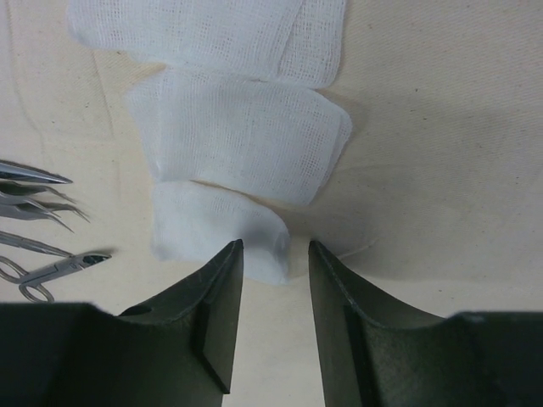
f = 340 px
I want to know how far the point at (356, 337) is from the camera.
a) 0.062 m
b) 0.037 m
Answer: a
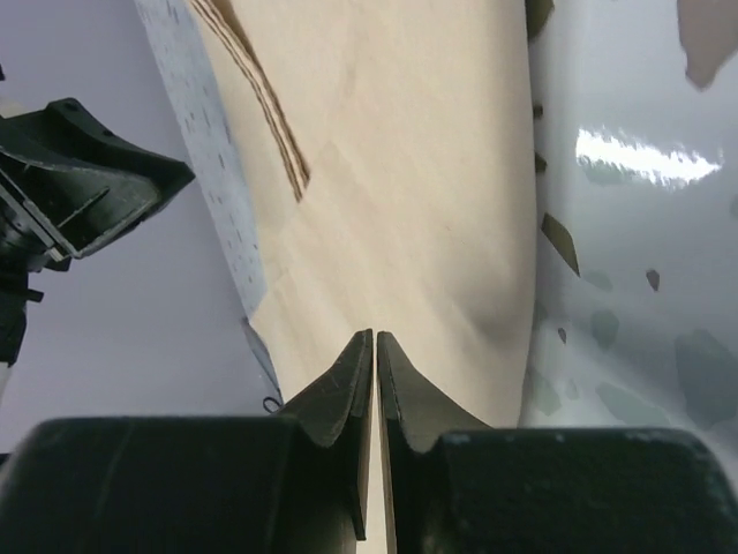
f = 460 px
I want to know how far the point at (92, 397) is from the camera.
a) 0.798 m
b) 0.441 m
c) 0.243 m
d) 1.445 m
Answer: a
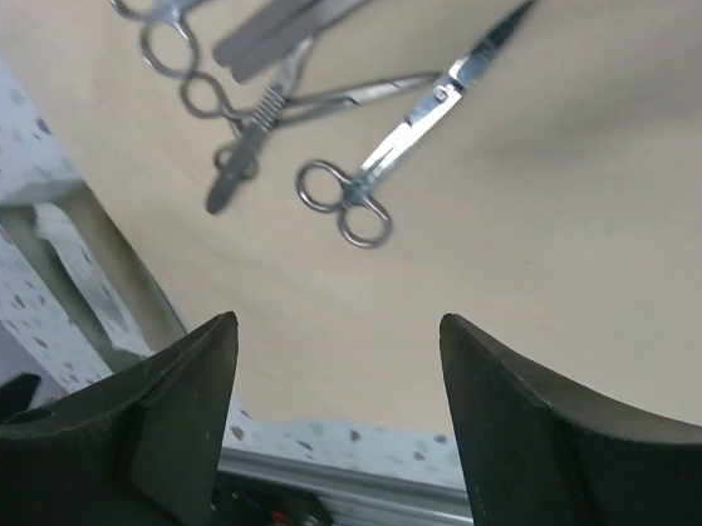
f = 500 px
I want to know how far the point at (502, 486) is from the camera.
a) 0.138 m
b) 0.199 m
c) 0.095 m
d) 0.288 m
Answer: c
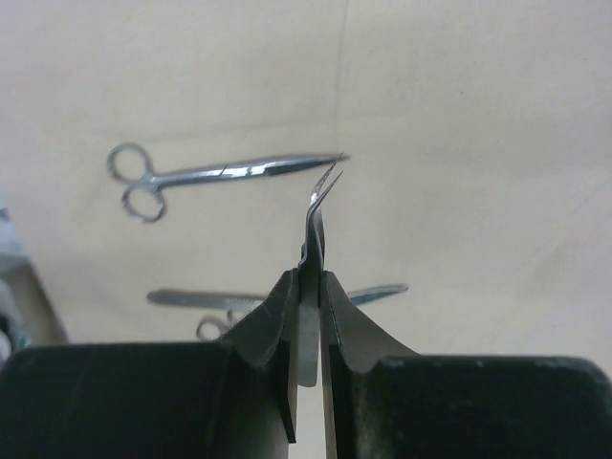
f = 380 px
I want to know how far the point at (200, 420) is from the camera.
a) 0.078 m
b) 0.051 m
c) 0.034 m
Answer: c
